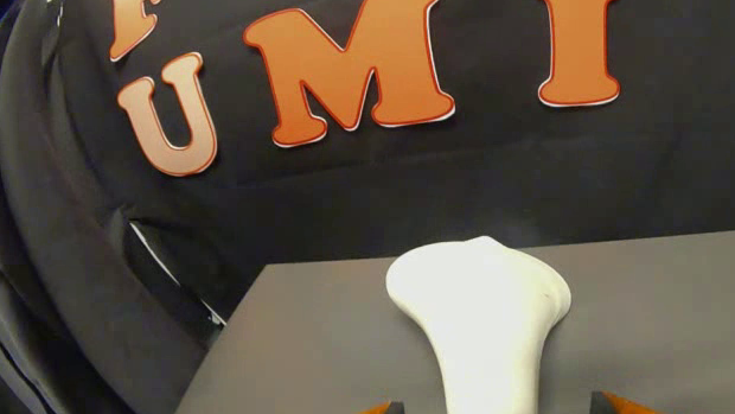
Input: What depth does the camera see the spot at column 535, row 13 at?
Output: 640 mm
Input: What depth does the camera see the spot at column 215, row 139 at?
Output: 874 mm
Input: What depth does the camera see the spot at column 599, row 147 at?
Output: 743 mm
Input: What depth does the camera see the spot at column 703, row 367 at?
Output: 135 mm
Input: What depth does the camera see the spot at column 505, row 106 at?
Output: 744 mm
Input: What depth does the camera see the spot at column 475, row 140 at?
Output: 790 mm
